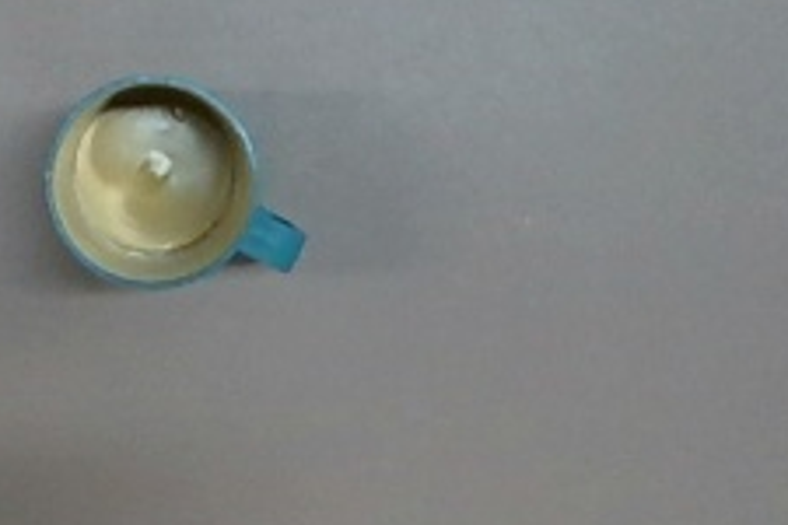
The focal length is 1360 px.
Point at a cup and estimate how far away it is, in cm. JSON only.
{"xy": [166, 190], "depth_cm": 61.3}
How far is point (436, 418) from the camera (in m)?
0.630
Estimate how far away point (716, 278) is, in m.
0.623
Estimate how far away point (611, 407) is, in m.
0.630
